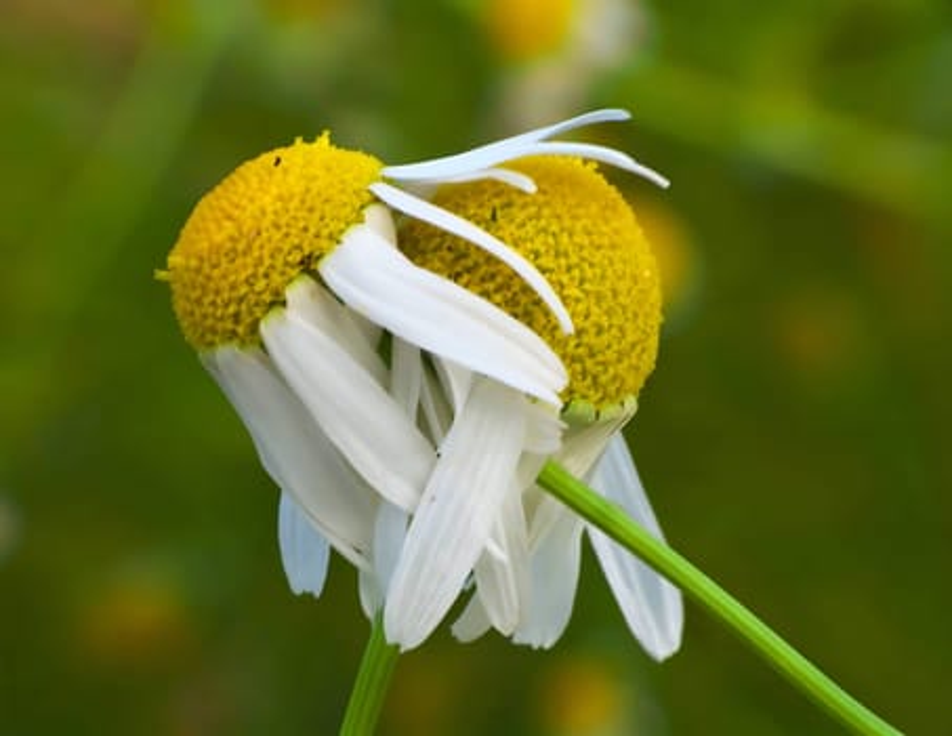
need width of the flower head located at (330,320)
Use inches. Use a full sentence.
To grasp the flower head located at (330,320), the gripper must open about 0.4 in.
